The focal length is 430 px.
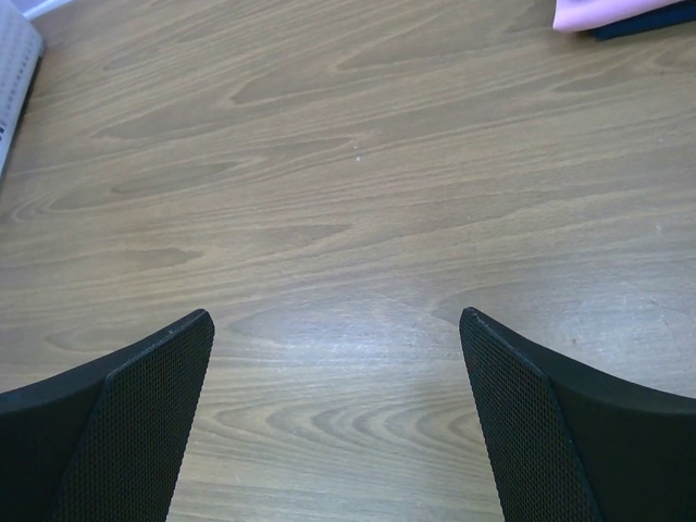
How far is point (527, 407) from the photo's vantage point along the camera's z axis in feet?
0.304

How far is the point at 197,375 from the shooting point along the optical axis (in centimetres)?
13.5

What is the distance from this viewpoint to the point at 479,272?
0.266m

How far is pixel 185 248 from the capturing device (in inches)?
14.46

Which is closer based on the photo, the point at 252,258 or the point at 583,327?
the point at 583,327

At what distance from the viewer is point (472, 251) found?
27.2 centimetres

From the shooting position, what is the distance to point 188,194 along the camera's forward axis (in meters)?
0.384

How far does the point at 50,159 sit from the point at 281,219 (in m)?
0.340

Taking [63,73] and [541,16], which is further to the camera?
[63,73]

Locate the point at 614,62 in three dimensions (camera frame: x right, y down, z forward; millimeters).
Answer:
(168, -128, 269)

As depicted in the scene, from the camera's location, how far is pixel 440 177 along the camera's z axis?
29.4cm

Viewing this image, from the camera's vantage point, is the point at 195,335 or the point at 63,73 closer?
the point at 195,335

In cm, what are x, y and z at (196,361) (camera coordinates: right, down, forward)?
(-4.9, 3.1, 13.4)

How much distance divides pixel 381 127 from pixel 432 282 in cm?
12.8

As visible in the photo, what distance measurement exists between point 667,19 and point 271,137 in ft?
0.933

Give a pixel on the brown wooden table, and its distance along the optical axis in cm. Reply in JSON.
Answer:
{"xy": [326, 162], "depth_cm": 33.4}

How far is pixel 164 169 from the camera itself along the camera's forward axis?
0.406 metres

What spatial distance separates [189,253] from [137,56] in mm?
273
